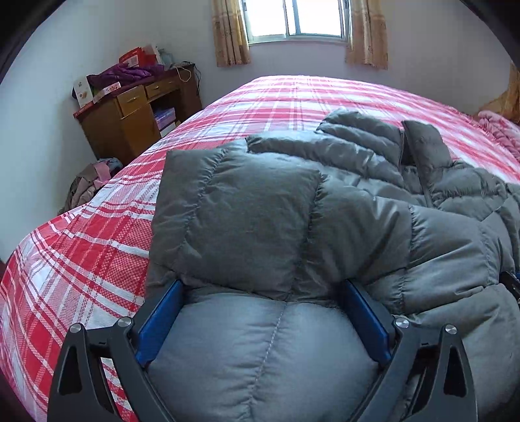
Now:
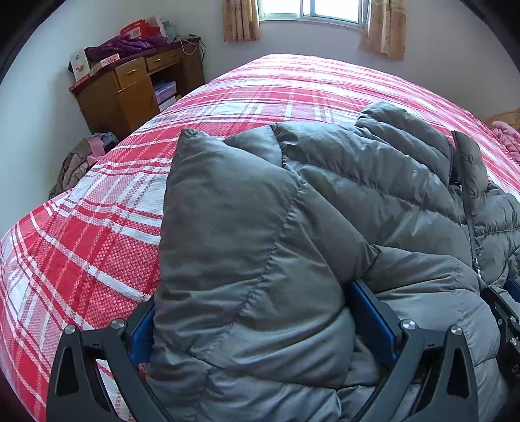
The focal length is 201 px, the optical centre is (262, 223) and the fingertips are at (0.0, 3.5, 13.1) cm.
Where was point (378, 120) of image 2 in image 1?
[333, 123]
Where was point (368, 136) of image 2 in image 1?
[319, 135]
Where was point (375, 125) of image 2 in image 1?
[329, 127]
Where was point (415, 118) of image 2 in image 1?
[367, 117]
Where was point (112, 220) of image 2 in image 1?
[131, 210]
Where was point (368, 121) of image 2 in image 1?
[324, 125]
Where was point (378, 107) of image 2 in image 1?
[334, 114]
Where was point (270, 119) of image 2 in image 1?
[251, 134]
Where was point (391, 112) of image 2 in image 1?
[344, 115]
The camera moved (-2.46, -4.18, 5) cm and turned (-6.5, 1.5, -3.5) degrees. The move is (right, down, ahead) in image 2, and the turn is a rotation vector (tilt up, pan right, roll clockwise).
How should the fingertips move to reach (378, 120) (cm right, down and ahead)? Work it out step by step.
Same point in image 1: (333, 123)
Lens distortion: too large to triangulate
Depth ≈ 16.0 cm
Right of the camera ≈ 11.9 cm
Down from the camera ≈ -10.6 cm
From the fingertips = (right, down, depth) - fingertips = (11.9, -10.6, 16.0) - (0.0, 3.5, 13.1) = (11.9, -14.1, 2.9) cm
Between the fingers? no
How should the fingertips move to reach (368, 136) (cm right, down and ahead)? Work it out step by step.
Same point in image 1: (319, 135)
Lens distortion: too large to triangulate
Depth ≈ 13.9 cm
Right of the camera ≈ 8.8 cm
Down from the camera ≈ -7.2 cm
From the fingertips = (right, down, depth) - fingertips = (8.8, -7.2, 13.9) - (0.0, 3.5, 13.1) = (8.8, -10.7, 0.8) cm
Between the fingers? no
